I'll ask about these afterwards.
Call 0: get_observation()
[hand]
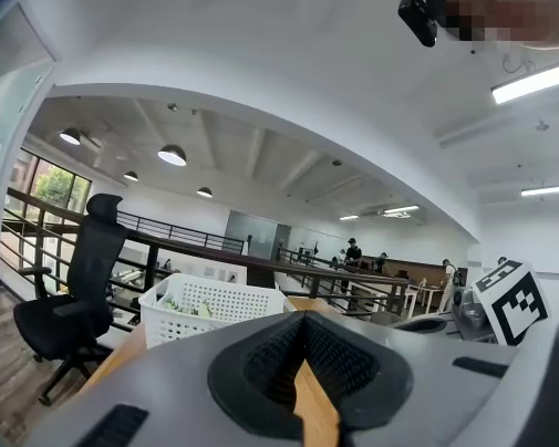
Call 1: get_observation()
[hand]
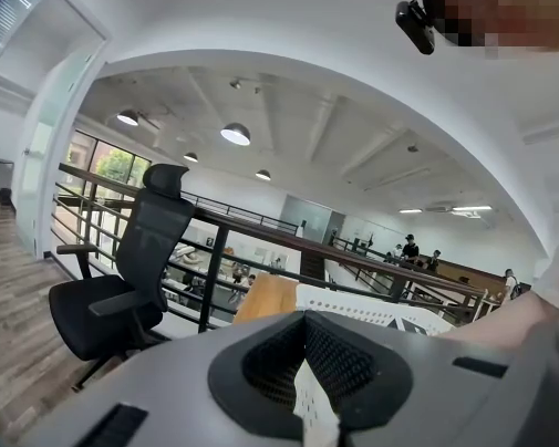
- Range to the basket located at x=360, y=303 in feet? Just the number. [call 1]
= 0.9
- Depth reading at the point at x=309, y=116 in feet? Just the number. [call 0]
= 4.5
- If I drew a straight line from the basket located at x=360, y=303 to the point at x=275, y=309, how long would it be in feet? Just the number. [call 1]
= 1.2
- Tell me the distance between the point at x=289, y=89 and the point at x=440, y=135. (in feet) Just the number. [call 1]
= 10.2
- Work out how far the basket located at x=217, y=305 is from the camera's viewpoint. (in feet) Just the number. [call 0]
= 1.6
